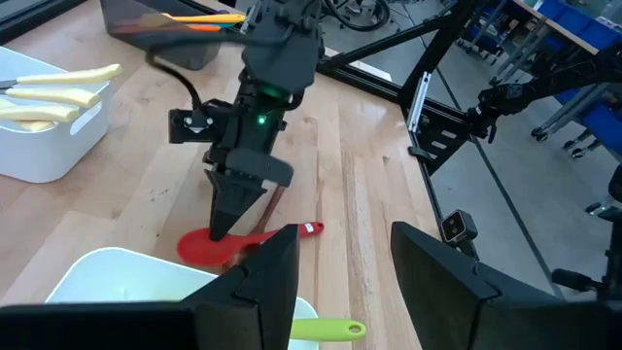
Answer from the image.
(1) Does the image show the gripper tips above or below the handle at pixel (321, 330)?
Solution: Above
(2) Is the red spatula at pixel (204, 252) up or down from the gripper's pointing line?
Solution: Down
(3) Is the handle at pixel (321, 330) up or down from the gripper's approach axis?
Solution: Down
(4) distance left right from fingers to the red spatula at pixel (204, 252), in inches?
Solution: Left by 4.9 in
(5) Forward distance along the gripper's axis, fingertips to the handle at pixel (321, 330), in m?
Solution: Approximately 0.095 m
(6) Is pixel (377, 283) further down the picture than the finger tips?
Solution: Yes
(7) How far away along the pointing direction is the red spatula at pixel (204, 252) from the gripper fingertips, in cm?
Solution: Approximately 18.4 cm
